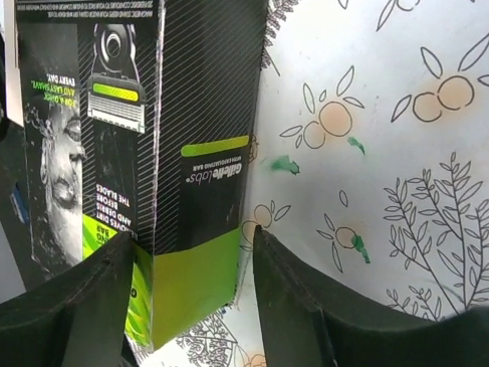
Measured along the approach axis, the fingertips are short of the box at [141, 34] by 3.3cm.
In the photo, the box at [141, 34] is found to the left of the gripper.
